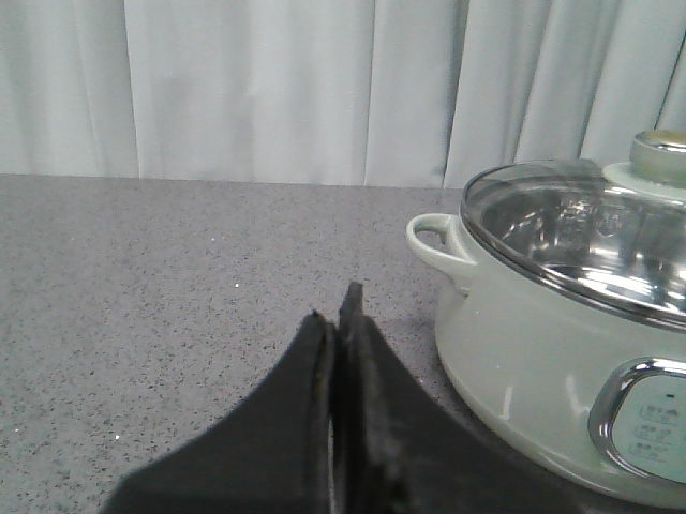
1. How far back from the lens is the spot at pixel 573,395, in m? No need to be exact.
around 0.28 m
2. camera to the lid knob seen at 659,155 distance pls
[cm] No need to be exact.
around 31 cm
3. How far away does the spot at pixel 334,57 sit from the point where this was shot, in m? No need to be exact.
around 0.68 m
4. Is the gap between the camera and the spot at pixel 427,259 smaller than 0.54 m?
yes
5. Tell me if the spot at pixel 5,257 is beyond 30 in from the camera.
no
